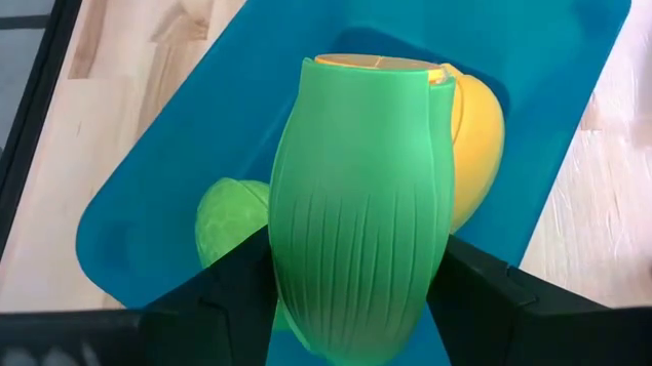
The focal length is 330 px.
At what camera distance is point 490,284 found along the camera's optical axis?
6.7 centimetres

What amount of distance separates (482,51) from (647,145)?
0.092 metres

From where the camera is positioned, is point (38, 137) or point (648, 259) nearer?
point (648, 259)

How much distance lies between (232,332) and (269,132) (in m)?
0.130

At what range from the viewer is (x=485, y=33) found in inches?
6.59

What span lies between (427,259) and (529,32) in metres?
0.133

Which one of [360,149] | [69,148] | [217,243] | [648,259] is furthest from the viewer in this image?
[69,148]

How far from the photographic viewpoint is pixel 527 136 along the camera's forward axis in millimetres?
165

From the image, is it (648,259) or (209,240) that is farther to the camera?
(648,259)

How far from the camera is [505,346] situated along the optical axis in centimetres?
6.3

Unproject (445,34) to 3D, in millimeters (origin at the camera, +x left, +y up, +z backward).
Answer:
(-65, 81, -181)

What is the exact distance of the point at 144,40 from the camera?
0.213 m

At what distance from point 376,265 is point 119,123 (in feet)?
0.618

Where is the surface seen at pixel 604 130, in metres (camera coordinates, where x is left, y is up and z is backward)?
(-0.141, 0.027, -0.168)

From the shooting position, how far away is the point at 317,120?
72 mm

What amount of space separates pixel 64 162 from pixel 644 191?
0.306m

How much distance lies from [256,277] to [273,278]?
0.045ft

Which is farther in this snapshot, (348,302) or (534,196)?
(534,196)

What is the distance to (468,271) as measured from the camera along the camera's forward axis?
0.246 feet

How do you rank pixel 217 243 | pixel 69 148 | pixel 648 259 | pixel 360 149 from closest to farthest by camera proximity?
1. pixel 360 149
2. pixel 217 243
3. pixel 648 259
4. pixel 69 148

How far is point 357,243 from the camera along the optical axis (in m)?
0.074

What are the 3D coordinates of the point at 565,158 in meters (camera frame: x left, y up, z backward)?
(-0.120, 0.012, -0.166)

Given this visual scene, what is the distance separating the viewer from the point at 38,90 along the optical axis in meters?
0.209
